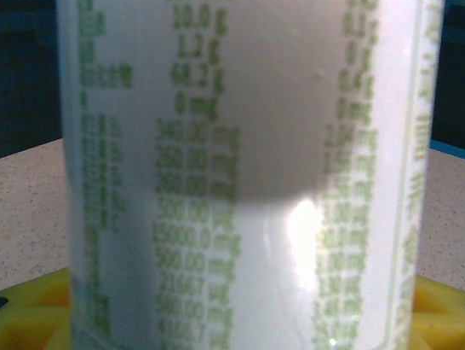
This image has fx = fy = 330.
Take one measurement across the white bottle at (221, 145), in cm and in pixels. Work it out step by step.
Physical span ~ 5.5 cm
Opposite edges: (64, 145), (427, 145)
Span in pixels = 427 - 64 = 363 px
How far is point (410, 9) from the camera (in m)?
0.044
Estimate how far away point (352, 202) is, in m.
0.044
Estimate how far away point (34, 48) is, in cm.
44.9
